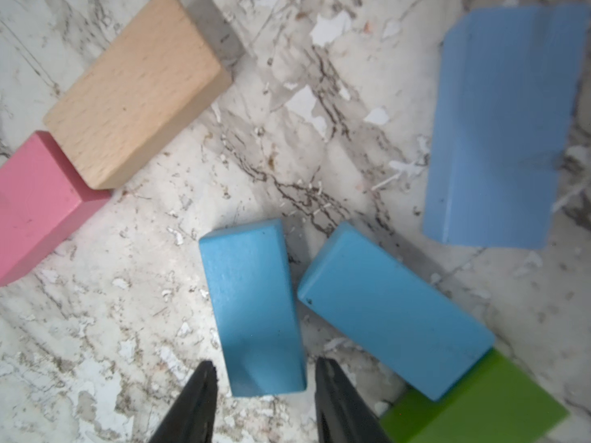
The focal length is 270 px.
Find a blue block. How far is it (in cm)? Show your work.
Location: (255, 305)
Edge pixels: (238, 225), (269, 394)
Size in pixels = √((269 − 238)² + (394 − 225)²) = 172 px
Actual size ≈ 5.9 cm
Distance = focal length × actual size ÷ size in pixels = 270 × 5.9 ÷ 172 = 9.3 cm
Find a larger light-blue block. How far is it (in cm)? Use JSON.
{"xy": [501, 125], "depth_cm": 7.7}
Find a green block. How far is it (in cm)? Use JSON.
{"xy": [474, 410], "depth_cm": 8.9}
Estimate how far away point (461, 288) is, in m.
0.10
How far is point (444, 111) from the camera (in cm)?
8.5
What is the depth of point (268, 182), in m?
0.10
